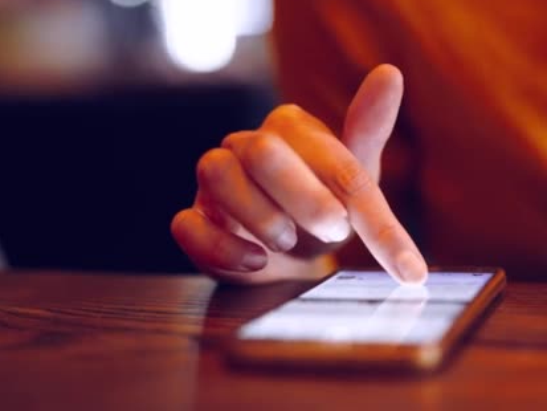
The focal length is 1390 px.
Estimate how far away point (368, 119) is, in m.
0.652
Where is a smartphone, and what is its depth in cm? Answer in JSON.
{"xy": [370, 321], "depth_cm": 52.0}
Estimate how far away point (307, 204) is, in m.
0.602
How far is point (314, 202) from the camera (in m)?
0.600
